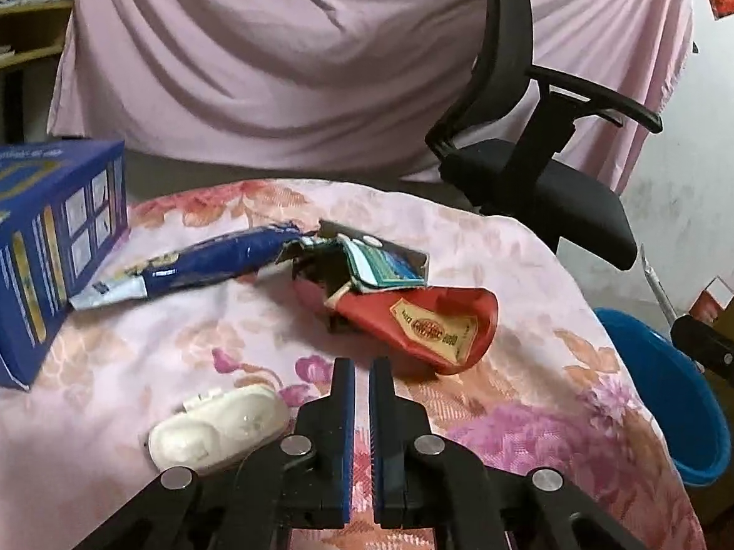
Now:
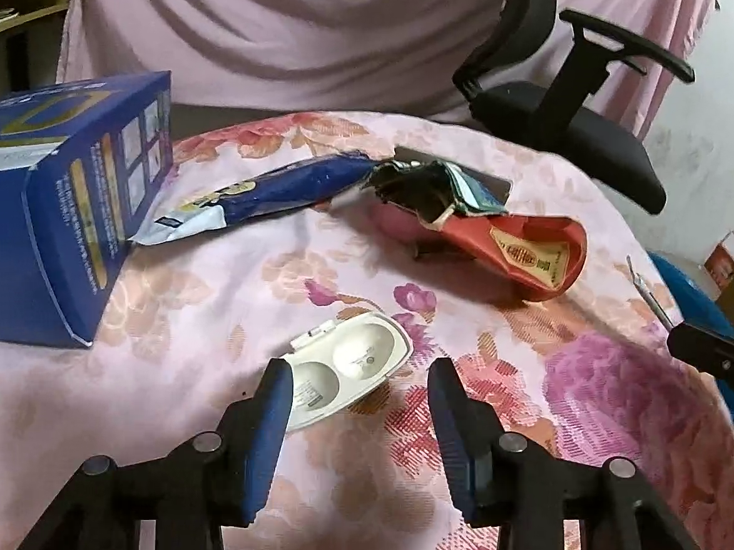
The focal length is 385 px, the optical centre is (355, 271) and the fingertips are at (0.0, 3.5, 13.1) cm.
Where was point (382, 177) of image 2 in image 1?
[292, 253]
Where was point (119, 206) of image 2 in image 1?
[61, 270]
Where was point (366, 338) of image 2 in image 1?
[253, 407]
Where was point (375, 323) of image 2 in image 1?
[262, 394]
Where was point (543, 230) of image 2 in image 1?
[453, 304]
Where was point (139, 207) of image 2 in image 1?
[84, 270]
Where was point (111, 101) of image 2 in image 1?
[60, 173]
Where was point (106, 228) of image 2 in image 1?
[47, 290]
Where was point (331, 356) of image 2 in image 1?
[218, 419]
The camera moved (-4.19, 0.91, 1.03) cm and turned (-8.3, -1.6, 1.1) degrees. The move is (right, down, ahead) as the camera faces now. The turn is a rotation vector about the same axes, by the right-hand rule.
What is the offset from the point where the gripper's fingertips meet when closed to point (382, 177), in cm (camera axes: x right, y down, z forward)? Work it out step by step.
Match in image 1: (292, 253)
Lens distortion: small
Corrected for the turn = (292, 253) rotated by (8.3, 1.6, -1.1) degrees = (301, 198)
Disparity in x = 301 - 382 = -81 px
Pixels from centre = 301 - 355 = -54 px
Depth = (focal length * move right - pixels from centre * move ahead) / disparity = (385 * (-4.19) - (-54) * 1.03) / (-81) = (-1613.15 - (-55.62)) / (-81) = -1557.53 / (-81) = 19.2 cm
Right of the camera = (x - centre x) * depth / focal length = (382 - 355) * 19.2 / 385 = 1.3 cm
Down from the camera = (y - centre y) * depth / focal length = (177 - 271) * 19.2 / 385 = -4.7 cm
Offset = (right, down, depth) - fingertips = (1.3, -4.7, 19.2) - (0.0, 3.5, 13.1) = (1.3, -8.2, 6.1) cm
Between the fingers? no
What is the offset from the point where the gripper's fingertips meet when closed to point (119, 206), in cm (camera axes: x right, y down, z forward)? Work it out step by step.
Match in image 1: (61, 270)
Lens distortion: too large to triangulate
Depth: about 15.3 cm
Right of the camera: about -11.0 cm
Down from the camera: about -3.1 cm
Offset = (right, down, depth) - fingertips = (-11.0, -3.1, 15.3) - (0.0, 3.5, 13.1) = (-11.0, -6.6, 2.2) cm
Between the fingers? no
